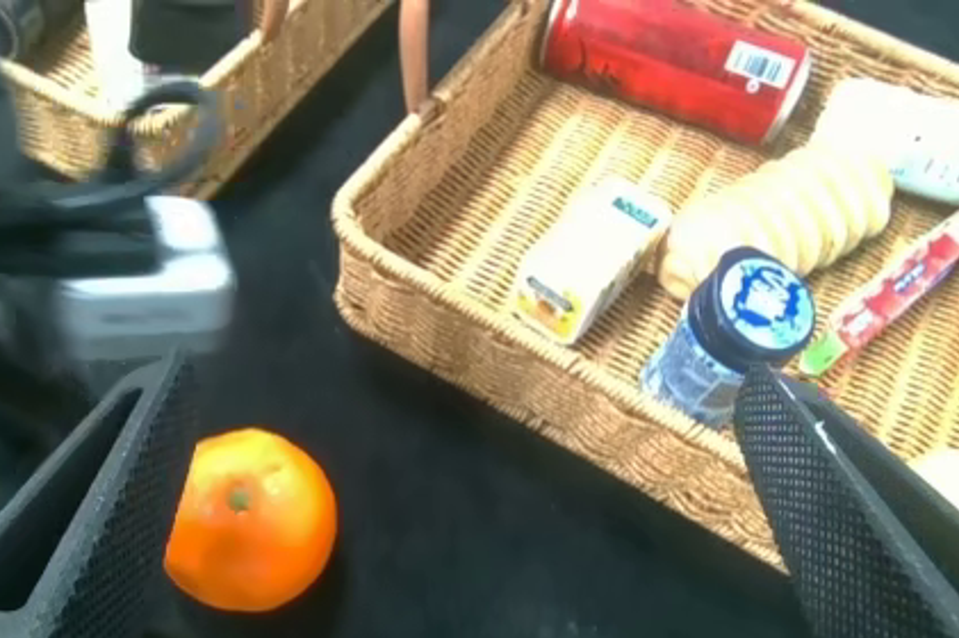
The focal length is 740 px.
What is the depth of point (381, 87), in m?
0.47
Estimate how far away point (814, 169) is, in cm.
39.4
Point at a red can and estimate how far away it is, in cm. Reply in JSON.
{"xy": [652, 53], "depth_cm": 42.3}
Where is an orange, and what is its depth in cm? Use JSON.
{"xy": [251, 536], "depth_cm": 28.6}
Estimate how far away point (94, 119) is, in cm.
35.9
